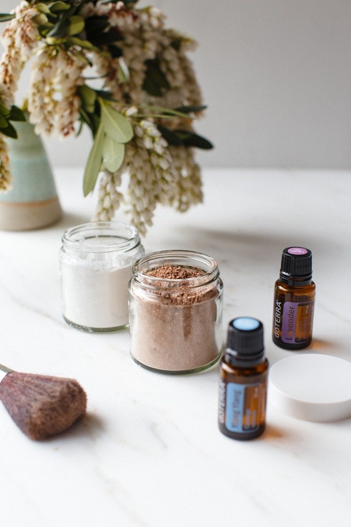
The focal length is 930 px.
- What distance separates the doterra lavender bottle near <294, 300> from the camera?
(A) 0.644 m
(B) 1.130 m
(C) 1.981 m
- A
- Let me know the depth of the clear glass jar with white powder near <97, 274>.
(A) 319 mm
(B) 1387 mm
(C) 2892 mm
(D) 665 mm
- D
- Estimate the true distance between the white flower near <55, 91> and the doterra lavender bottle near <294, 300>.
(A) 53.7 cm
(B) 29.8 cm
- B
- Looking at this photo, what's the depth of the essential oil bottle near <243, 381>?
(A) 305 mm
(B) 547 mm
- B
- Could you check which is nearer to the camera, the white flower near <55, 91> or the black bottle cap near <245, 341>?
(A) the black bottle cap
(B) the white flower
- A
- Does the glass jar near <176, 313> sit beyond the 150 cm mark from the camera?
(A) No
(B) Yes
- A
